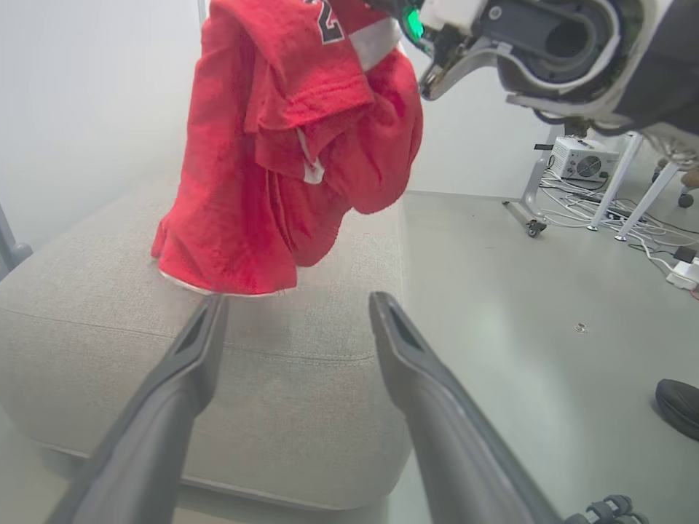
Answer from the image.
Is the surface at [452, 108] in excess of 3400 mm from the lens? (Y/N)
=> N
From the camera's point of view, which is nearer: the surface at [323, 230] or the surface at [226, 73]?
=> The surface at [226, 73]
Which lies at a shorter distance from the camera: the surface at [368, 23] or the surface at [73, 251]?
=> The surface at [368, 23]
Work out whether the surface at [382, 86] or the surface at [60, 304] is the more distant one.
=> The surface at [60, 304]
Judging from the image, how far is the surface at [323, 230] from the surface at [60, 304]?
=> Around 332 mm
